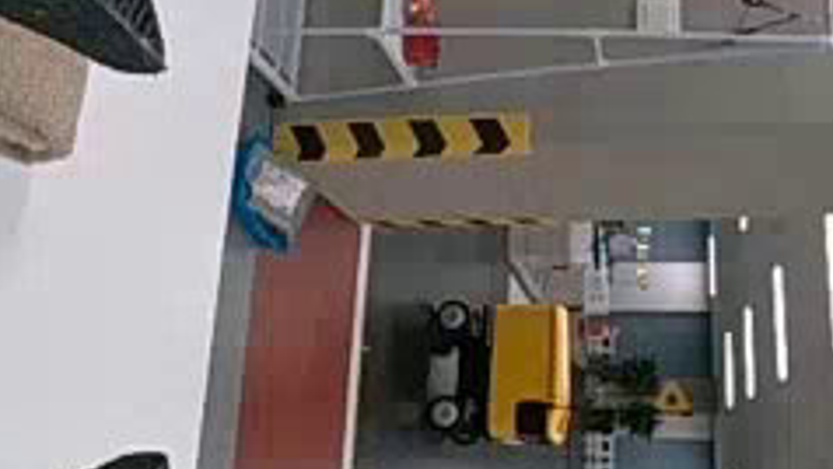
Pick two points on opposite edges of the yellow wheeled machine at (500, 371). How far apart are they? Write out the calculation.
True size ~ 71.7 cm
Edge pixels: (500, 306), (500, 439)
Apparent size = 439 - 306 = 133 px
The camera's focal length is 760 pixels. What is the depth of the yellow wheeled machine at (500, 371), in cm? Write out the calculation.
Distance from the camera = focal length * true size / apparent size = 760 * 71.7 / 133 = 409.7 cm
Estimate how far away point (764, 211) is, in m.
2.69
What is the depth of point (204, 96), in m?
0.52
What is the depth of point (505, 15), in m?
2.31
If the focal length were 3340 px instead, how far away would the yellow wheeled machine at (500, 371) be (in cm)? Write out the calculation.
Distance from the camera = focal length * true size / apparent size = 3340 * 71.7 / 133 = 1800.6 cm
